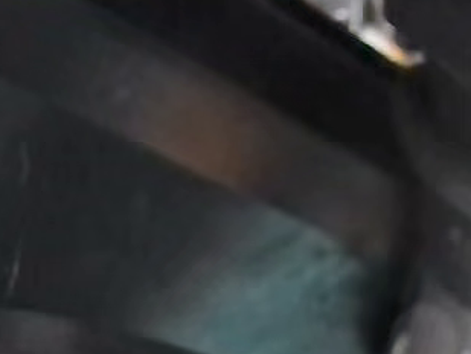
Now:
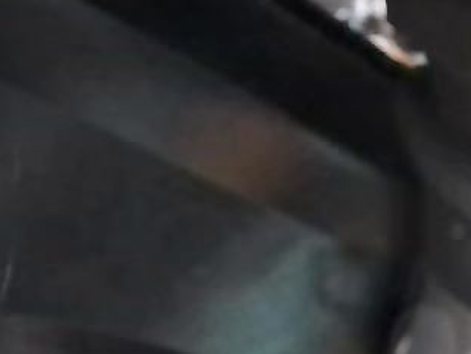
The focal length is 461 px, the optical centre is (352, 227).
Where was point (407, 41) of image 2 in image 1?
on the gripper
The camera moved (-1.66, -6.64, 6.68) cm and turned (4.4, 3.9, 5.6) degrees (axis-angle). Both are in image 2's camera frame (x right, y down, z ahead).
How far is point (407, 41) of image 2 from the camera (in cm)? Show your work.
In image 1: it moves with the camera, so can't triangulate
Depth by eye ≈ 6.9 cm
